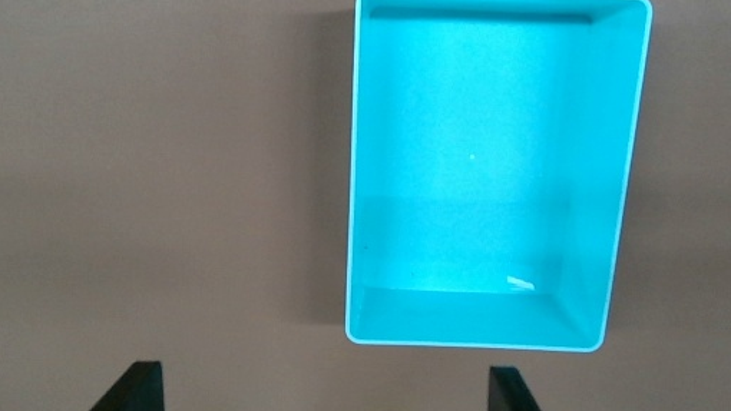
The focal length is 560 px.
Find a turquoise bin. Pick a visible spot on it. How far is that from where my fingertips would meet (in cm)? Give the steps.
Where the fingertips would meet: at (330, 376), depth ≈ 16.4 cm
Turquoise bin: at (499, 93), depth ≈ 57.3 cm
Ahead = object depth - fingertip depth = 57.3 - 16.4 = 40.9 cm
Right of the fingertips ≈ 14.7 cm
Down from the fingertips ≈ -14.3 cm
Straight-line distance = √(ahead² + right² + down²) = √(40.9² + 14.7² + (-14.3)²) = 45.8 cm
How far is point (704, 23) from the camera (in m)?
0.557
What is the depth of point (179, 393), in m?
0.651
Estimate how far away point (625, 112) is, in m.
0.489
